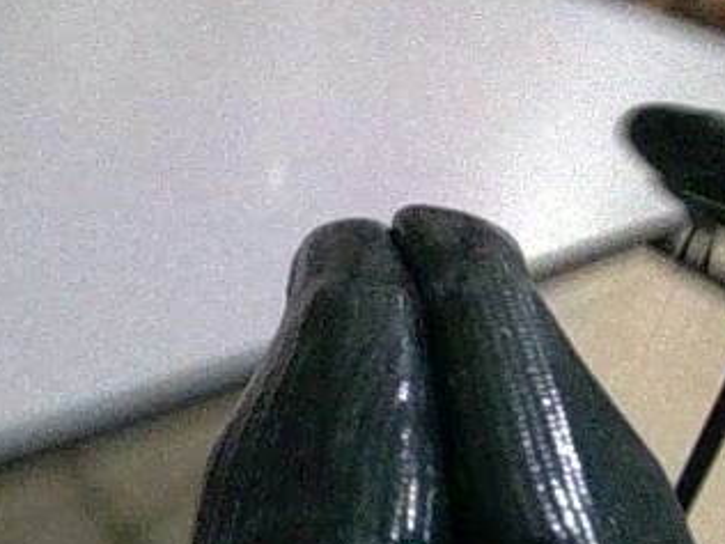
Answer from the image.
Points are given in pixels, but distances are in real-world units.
Measured point to point, the spot at pixel <214, 356> and the spot at pixel <533, 292> are 22cm apart.
The nearer to the camera, of the spot at pixel <214, 356> and the spot at pixel <533, 292>, is the spot at pixel <533, 292>.
From the lens, the spot at pixel <35, 308> is about 29cm away.
The distance separating the spot at pixel <63, 338> and the spot at pixel <469, 329> is roughly 23cm.
The spot at pixel <63, 338> lies at roughly 28cm from the camera.
The straight-line distance between the spot at pixel <35, 308> and the spot at pixel <414, 235> is 23cm.
The spot at pixel <414, 235> sits 9cm from the camera.
The estimated depth of the spot at pixel <469, 329> from the camera is 7cm.
